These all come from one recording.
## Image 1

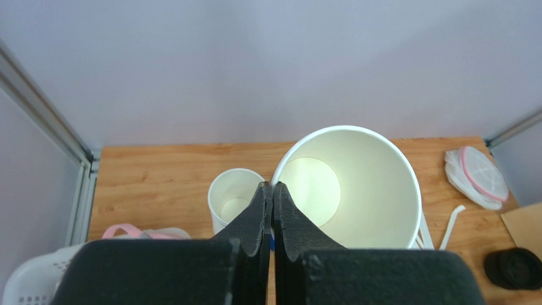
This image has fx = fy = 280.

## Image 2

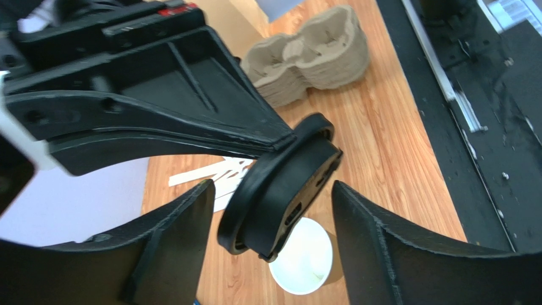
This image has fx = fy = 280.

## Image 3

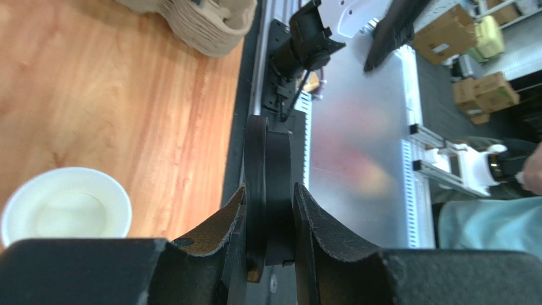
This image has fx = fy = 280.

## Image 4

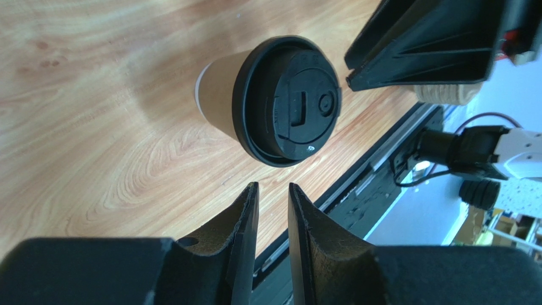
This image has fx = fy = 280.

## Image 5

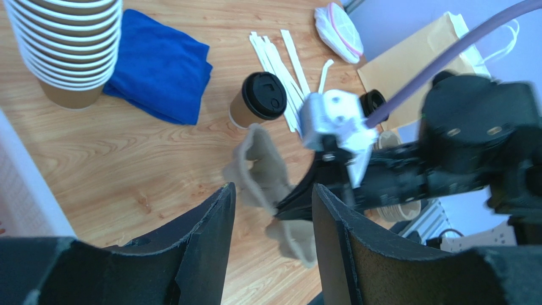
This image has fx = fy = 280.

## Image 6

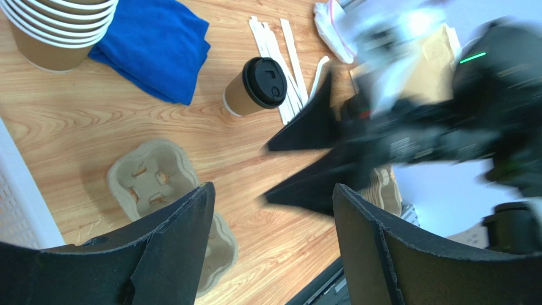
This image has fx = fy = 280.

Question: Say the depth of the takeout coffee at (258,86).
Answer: 0.429 metres.

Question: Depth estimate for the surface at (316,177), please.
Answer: 0.224 metres.

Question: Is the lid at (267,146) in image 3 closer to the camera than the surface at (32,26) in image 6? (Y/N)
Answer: Y.

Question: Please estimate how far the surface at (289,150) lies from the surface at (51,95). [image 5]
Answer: 0.412 metres.

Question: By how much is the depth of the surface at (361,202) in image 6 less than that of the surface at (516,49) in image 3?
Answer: 3.250 metres.

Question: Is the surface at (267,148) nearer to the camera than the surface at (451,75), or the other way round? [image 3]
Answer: The surface at (267,148).

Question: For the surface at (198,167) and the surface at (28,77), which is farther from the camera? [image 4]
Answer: The surface at (198,167).

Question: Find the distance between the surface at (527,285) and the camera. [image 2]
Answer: 0.039 metres.

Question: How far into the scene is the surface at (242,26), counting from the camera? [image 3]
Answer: 0.383 metres.

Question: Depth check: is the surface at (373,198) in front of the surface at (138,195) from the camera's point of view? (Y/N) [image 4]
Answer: N.

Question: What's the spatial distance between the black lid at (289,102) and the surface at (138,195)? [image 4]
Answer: 0.153 metres.

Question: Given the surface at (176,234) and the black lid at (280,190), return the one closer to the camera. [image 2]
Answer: The surface at (176,234).

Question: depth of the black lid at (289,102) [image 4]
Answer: 0.165 metres.

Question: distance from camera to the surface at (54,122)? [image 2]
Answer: 0.129 metres.

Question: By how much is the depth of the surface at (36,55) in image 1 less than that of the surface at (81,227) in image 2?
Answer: 0.209 metres.

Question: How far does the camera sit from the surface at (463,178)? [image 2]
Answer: 0.340 metres.

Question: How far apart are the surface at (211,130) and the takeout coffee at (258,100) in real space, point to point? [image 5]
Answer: 0.112 metres.

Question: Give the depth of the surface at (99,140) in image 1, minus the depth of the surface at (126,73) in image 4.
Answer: 0.415 metres.

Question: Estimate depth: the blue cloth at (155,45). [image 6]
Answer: 0.406 metres.

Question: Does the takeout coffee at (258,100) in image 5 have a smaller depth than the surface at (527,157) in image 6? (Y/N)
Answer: N.

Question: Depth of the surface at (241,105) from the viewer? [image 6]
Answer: 0.473 metres.

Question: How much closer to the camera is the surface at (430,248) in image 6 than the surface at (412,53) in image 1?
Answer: 0.441 metres.

